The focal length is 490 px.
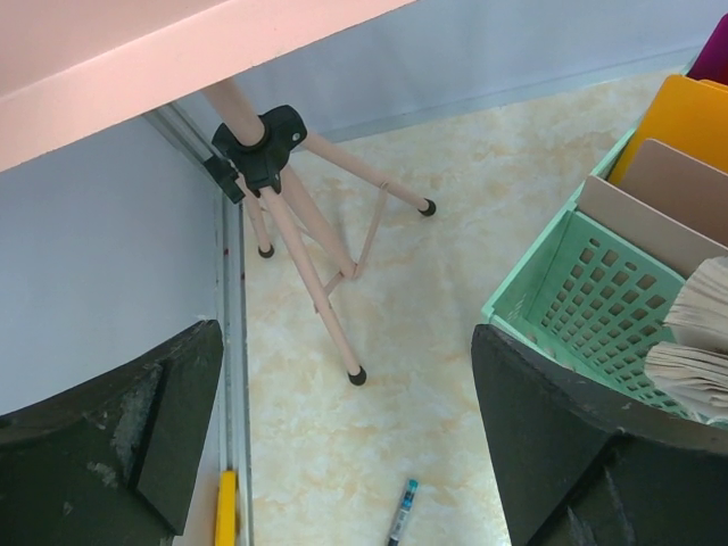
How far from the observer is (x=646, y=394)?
1.384 ft

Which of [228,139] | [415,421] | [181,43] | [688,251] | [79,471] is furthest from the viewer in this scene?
[415,421]

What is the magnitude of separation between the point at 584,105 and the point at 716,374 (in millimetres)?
517

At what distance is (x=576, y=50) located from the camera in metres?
0.609

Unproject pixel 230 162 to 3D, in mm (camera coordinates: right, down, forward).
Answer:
(-90, -75, 328)

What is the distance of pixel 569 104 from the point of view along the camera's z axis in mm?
620

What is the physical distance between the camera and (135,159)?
54.1 cm

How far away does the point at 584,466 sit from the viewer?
80 mm

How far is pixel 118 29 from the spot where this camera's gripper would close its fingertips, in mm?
137

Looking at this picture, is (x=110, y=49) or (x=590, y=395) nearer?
(x=590, y=395)

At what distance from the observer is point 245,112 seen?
290 millimetres

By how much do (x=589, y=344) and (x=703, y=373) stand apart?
0.894 ft

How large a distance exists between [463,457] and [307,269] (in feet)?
0.903

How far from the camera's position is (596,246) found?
0.309 meters

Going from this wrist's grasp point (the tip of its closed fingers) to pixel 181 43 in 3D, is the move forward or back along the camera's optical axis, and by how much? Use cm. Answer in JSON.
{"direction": "forward", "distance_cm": 2.5}

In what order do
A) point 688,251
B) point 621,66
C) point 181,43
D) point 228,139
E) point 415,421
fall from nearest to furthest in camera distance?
point 181,43 < point 688,251 < point 228,139 < point 415,421 < point 621,66

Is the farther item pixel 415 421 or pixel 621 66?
pixel 621 66

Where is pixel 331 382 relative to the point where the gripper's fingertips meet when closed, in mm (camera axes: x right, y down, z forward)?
(-32, 108, 421)

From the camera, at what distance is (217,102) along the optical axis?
274mm

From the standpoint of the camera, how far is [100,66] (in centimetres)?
17.6

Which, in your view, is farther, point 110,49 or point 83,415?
point 110,49

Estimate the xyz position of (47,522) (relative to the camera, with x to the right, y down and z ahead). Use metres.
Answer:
(-0.042, 0.033, 0.063)

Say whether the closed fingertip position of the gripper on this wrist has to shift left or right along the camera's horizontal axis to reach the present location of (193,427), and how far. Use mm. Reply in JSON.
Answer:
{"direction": "left", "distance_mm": 36}

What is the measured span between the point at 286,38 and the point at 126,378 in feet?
0.410

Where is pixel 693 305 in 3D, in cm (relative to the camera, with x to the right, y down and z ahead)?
(12.5, 1.2, 19.1)

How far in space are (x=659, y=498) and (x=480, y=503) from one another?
49.1 centimetres

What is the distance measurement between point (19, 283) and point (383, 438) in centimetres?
37.7
